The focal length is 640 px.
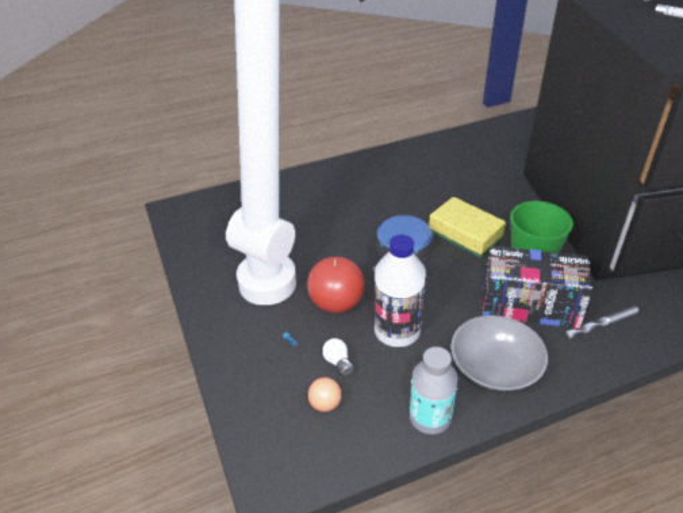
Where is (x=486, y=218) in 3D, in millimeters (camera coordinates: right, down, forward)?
(226, -59, 1003)

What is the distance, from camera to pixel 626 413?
5.840ft

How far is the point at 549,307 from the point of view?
860 millimetres

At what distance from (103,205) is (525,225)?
1.991m

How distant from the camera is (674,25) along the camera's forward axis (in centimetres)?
82.5

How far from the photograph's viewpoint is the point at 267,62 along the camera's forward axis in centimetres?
72.4

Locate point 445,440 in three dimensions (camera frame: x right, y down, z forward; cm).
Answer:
(12.2, 21.5, 75.5)

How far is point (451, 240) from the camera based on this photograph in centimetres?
100.9

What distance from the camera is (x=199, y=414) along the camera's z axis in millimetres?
1810

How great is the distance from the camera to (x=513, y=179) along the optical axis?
3.720 feet

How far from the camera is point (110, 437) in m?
1.762

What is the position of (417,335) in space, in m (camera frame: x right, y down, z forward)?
(0.102, 0.105, 0.863)

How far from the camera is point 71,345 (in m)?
2.007

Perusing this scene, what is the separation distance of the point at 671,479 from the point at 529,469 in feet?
1.155

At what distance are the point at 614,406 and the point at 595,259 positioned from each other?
3.393ft
